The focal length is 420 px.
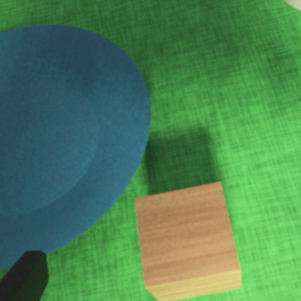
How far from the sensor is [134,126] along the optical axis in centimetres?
27.4

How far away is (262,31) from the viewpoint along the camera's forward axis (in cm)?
31.6

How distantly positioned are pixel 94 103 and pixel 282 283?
0.18 m

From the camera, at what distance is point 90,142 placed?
0.29m

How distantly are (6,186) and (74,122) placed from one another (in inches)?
2.50

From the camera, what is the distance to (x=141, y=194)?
27.0cm

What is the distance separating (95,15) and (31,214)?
180mm

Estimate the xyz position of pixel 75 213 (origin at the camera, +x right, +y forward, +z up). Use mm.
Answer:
(-45, 256, -38)

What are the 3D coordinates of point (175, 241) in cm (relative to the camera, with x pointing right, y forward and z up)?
(1.2, 20.3, -4.5)

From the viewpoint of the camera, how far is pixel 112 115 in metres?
0.29

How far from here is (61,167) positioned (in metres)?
0.29

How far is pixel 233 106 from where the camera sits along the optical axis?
28.9cm

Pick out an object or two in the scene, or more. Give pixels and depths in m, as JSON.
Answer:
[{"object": "block", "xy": [187, 243], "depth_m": 0.201}, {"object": "plate", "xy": [36, 141], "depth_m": 0.302}]

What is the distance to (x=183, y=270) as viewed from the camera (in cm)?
19.5
